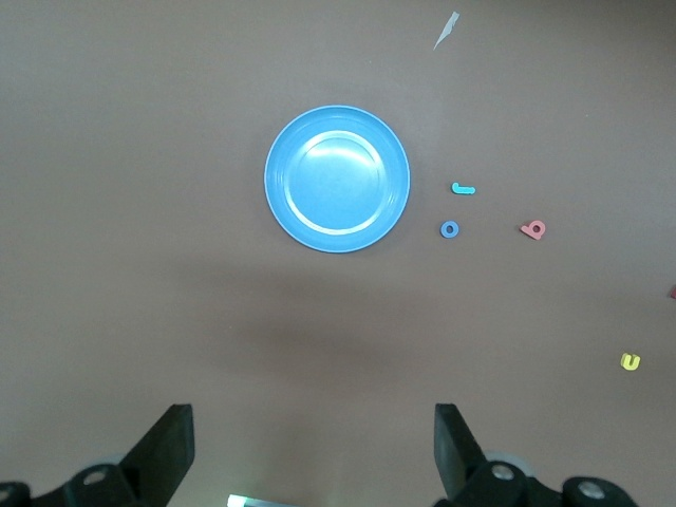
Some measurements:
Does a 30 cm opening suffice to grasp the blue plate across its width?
Yes

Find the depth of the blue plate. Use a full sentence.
From where the picture was taken, the blue plate is about 56.9 cm away.

